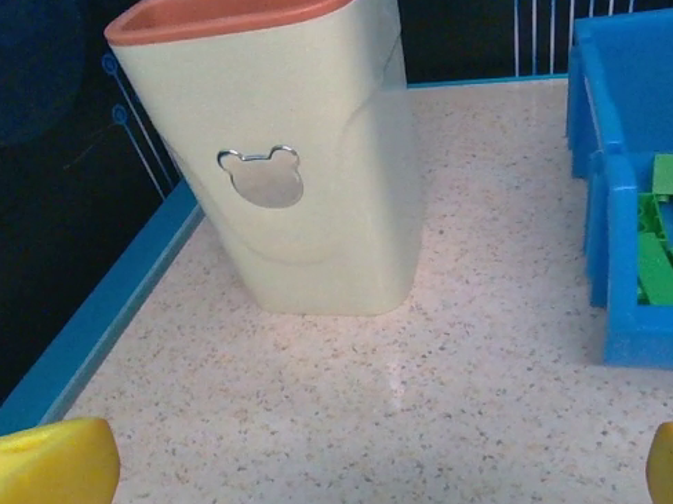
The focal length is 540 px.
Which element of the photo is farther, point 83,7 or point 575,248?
point 83,7

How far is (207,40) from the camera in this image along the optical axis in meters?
0.24

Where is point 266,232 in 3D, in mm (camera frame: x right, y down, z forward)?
(-41, -12, 326)

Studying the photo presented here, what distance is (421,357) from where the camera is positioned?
12.85 inches

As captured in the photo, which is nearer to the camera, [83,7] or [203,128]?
[203,128]

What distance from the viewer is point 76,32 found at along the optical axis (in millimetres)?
448

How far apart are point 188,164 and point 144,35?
7.3 centimetres

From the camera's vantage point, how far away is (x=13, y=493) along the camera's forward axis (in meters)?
0.07

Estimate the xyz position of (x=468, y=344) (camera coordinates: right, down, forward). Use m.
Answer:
(0.081, 0.057, 0.324)

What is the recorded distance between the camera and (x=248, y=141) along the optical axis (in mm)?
279

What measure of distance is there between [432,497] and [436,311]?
0.401 ft

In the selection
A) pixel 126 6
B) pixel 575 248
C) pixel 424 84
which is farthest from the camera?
pixel 424 84

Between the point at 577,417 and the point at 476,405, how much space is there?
0.05m

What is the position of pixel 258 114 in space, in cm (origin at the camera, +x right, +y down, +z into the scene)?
(-3.8, -6.7, 26.6)

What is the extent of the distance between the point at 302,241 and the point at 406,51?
1.237 feet

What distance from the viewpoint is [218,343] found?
0.38 meters

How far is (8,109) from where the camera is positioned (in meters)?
0.40

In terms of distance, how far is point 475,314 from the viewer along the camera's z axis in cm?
34.0

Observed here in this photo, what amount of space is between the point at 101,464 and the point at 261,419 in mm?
237

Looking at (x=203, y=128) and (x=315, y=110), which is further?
(x=203, y=128)

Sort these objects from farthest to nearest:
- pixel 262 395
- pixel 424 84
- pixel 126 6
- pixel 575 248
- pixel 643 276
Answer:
pixel 424 84 > pixel 126 6 > pixel 575 248 > pixel 262 395 > pixel 643 276

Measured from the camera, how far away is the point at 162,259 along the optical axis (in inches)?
18.60

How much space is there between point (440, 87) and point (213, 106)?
0.38 m
